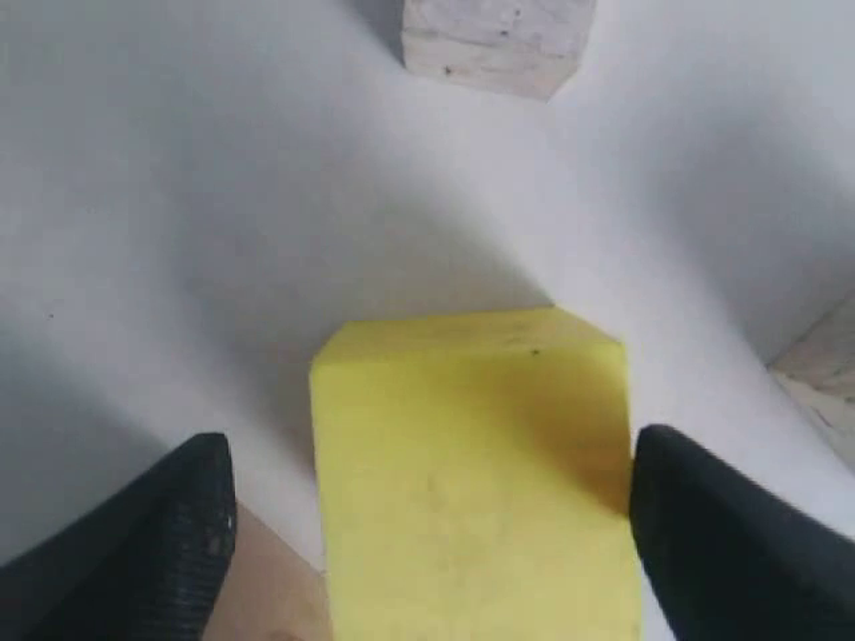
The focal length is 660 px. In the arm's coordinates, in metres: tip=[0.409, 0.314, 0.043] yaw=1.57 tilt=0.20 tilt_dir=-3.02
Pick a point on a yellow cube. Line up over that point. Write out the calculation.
Yellow cube: at (473, 430)
Where the gripper would land: (433, 479)
Gap right in the picture ≈ 0.008 m
Gap up in the picture ≈ 0.009 m
Picture right, in the arm's axes = (cos(yaw), sin(yaw)) = (cos(1.57), sin(1.57)) = (0.001, 1.000)
Picture up, in the arm's axes = (-sin(yaw), cos(yaw)) = (-1.000, 0.001)
Move = gap right × picture right + gap up × picture up = 0.008 × (0.001, 1.000) + 0.009 × (-1.000, 0.001) = (-0.009, 0.008) m
Target = tip + move = (0.409, 0.314) + (-0.009, 0.008) = (0.400, 0.322) m
Length of the move = √((-0.009)² + 0.008²) = 0.012 m
Already lined up (within 0.02 m)? 0.012 < 0.02, so yes
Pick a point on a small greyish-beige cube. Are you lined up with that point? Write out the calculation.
Small greyish-beige cube: at (521, 47)
Where the gripper would land: (433, 479)
Gap right in the picture ≈ 0.017 m
Gap up in the picture ≈ 0.081 m
Picture right, in the arm's axes = (cos(yaw), sin(yaw)) = (cos(1.57), sin(1.57)) = (0.001, 1.000)
Picture up, in the arm's axes = (-sin(yaw), cos(yaw)) = (-1.000, 0.001)
Move = gap right × picture right + gap up × picture up = 0.017 × (0.001, 1.000) + 0.081 × (-1.000, 0.001) = (-0.081, 0.017) m
Target = tip + move = (0.409, 0.314) + (-0.081, 0.017) = (0.328, 0.331) m
Length of the move = √((-0.081)² + 0.017²) = 0.083 m
Lined up (within 0.02 m)? 0.083 ≥ 0.02, so no
